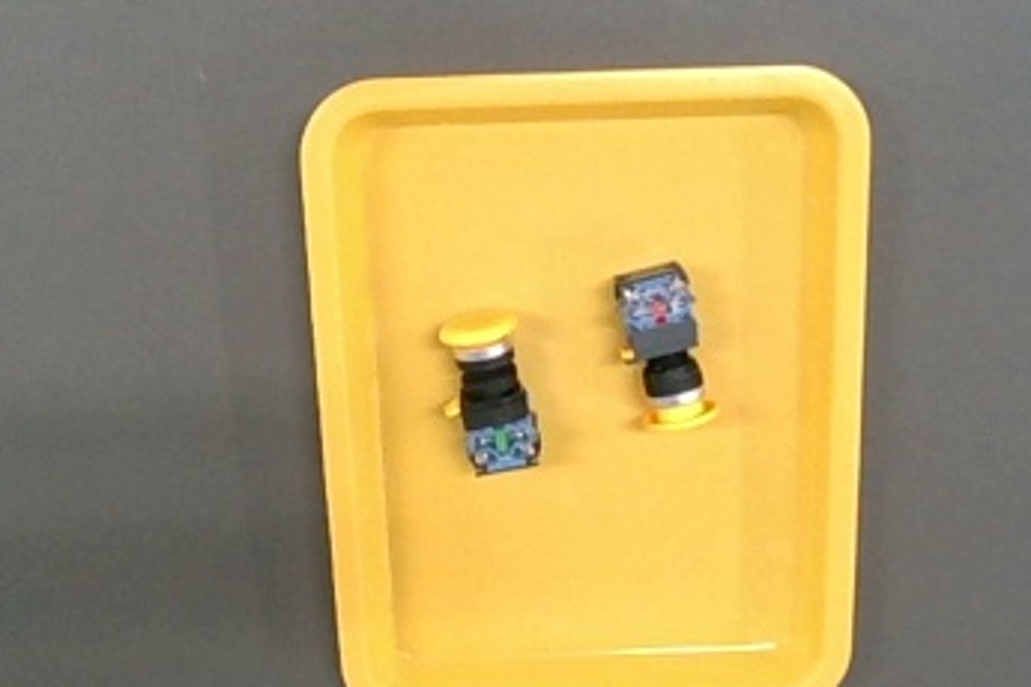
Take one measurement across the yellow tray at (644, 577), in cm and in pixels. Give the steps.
True span ≈ 26.4 cm
Opposite edges: (322, 405), (859, 388)
Apparent span = √((859 − 322)² + (405 − 388)²) = 537 px
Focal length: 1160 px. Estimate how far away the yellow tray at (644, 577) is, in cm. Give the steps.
Distance from the camera = focal length × true span / apparent span = 1160 × 26.4 / 537 = 57.0 cm
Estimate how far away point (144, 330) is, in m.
0.591
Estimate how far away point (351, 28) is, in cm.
55.5
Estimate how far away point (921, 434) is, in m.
0.601
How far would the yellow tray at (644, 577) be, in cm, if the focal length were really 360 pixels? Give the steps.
Distance from the camera = focal length × true span / apparent span = 360 × 26.4 / 537 = 17.7 cm
